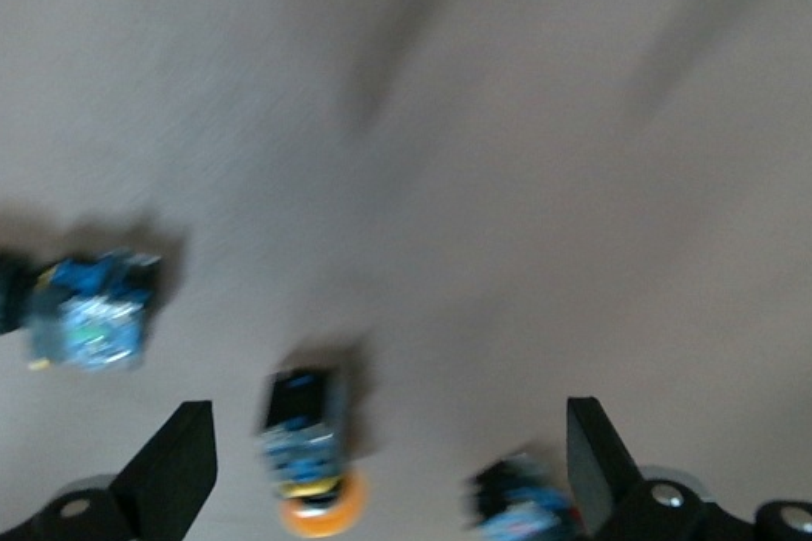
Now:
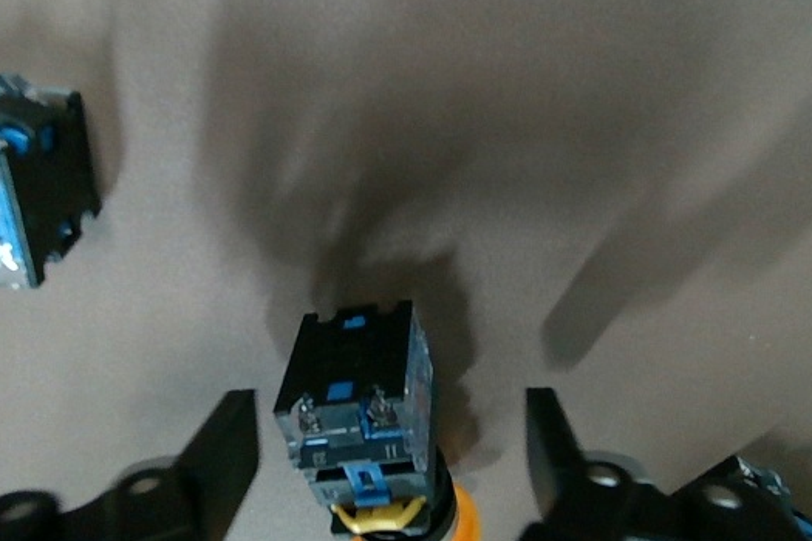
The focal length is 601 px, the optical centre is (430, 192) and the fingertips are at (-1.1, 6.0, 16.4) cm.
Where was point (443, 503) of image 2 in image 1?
[345, 478]
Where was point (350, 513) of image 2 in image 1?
[293, 485]
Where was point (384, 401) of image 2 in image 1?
[317, 426]
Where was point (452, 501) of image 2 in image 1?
[351, 477]
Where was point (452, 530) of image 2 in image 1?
[349, 493]
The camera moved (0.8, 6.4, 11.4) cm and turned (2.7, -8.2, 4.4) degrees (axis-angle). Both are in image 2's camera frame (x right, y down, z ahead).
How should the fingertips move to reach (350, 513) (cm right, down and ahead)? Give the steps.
Same point in image 1: (293, 485)
Lens distortion: small
With the camera's turn undone = (293, 485) rotated by (-2.7, 8.2, -4.4) degrees = (403, 521)
Disparity in x = 403 - 350 = 53 px
Pixels from centre = 403 - 430 = -27 px
Depth = (focal length * move right - pixels from centre * move ahead) / disparity = (601 * 0.8 - (-27) * 11.4) / 53 = (480.8 - (-307.8)) / 53 = 788.6 / 53 = 14.9 cm
Right of the camera = (x - centre x) * depth / focal length = (350 - 430) * 14.9 / 601 = -2.0 cm
Down from the camera = (y - centre y) * depth / focal length = (513 - 192) * 14.9 / 601 = 8.0 cm
Offset = (right, down, depth) - fingertips = (-2.0, 8.0, 14.9) - (-1.1, 6.0, 16.4) = (-0.9, 2.0, -1.5) cm
Would closing now pinch that exact spot? no
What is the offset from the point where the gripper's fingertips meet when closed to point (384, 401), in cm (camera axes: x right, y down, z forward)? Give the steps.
Same point in image 1: (317, 426)
Lens distortion: small
With the camera's turn undone = (317, 426) rotated by (-2.7, 8.2, -4.4) degrees = (422, 460)
Disparity in y = 460 - 401 = 59 px
Pixels from centre = 460 - 192 = 268 px
Depth = (focal length * move down - pixels from centre * move ahead) / disparity = (601 * 6.4 - 268 * 11.4) / 59 = (3846.4 - 3055.2) / 59 = 791.2 / 59 = 13.4 cm
Right of the camera = (x - centre x) * depth / focal length = (384 - 430) * 13.4 / 601 = -1.0 cm
Down from the camera = (y - centre y) * depth / focal length = (401 - 192) * 13.4 / 601 = 4.7 cm
Offset = (right, down, depth) - fingertips = (-1.0, 4.7, 13.4) - (-1.1, 6.0, 16.4) = (0.1, -1.3, -3.0) cm
Would closing now pinch that exact spot? maybe
